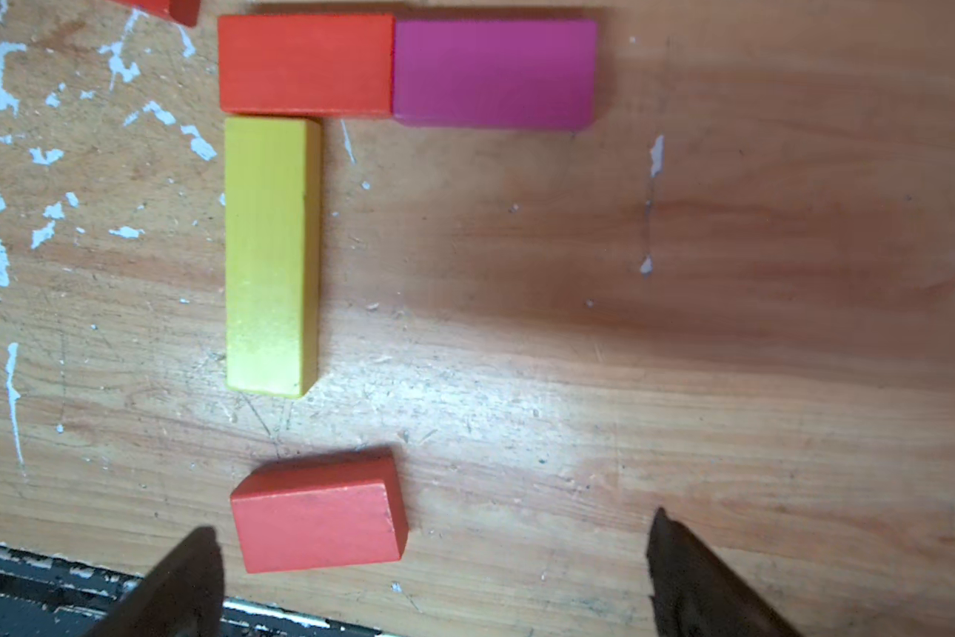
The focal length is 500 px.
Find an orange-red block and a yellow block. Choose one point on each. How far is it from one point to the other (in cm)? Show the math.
Orange-red block: pixel (305, 65), depth ~ 15.8 cm
Yellow block: pixel (272, 254), depth ~ 16.9 cm
Difference in the image plane ~ 5.7 cm
Depth difference = 16.9 - 15.8 = 1.1 cm
Straight-line distance = sqrt(difference in the image plane**2 + depth difference**2) = sqrt(5.7**2 + 1.1**2) = 5.8 cm
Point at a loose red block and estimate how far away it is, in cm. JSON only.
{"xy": [316, 517], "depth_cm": 17.9}
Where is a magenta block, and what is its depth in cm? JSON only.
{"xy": [494, 72], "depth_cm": 15.0}
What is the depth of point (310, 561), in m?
0.182
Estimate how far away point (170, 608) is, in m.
0.078
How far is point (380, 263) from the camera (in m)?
0.178
